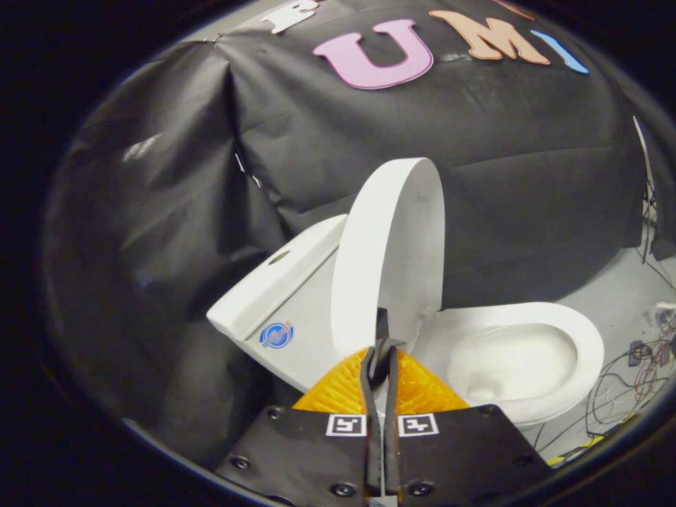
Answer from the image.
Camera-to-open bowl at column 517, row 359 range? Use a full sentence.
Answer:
The range from the camera to the open bowl at column 517, row 359 is 13 inches.
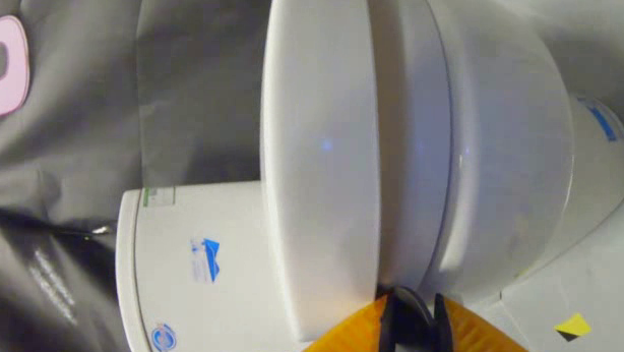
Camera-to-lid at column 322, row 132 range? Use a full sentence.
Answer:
The range from the camera to the lid at column 322, row 132 is 4 inches.
